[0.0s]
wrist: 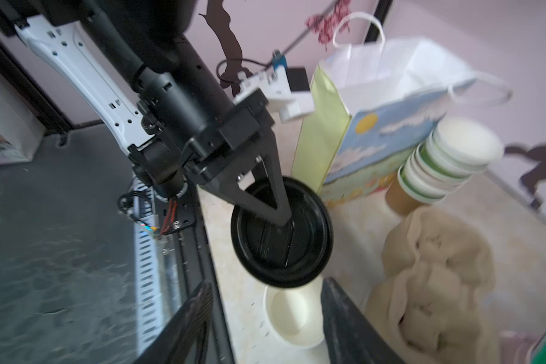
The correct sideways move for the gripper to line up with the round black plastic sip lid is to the right.
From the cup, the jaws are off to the left as seen in the photo.
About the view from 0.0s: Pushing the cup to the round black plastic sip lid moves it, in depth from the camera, closer
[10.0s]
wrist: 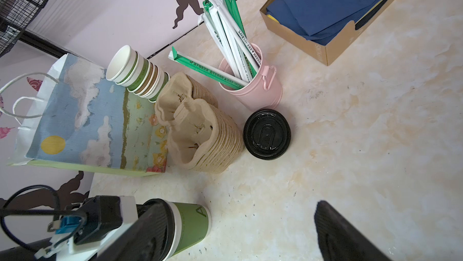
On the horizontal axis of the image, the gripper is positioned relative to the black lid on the left.
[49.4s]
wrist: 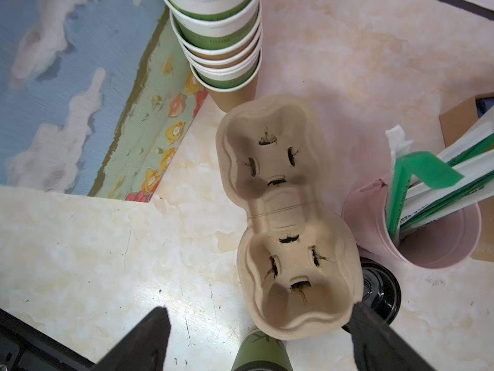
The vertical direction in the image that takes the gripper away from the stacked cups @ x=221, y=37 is down.
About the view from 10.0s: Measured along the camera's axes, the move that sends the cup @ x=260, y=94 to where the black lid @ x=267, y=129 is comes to 1.7 centimeters to the right, 6.3 centimeters down and 2.3 centimeters forward.
